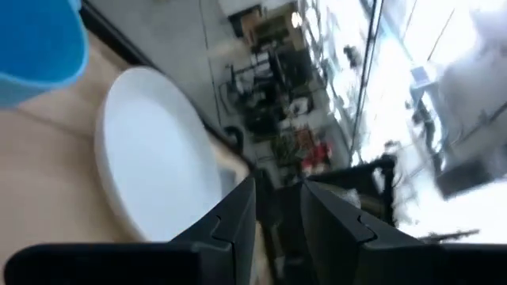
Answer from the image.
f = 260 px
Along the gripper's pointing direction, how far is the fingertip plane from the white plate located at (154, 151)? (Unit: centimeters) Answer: 23.0 cm
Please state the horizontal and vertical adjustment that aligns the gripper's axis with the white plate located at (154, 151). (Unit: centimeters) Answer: Left by 15.0 cm / down by 7.3 cm
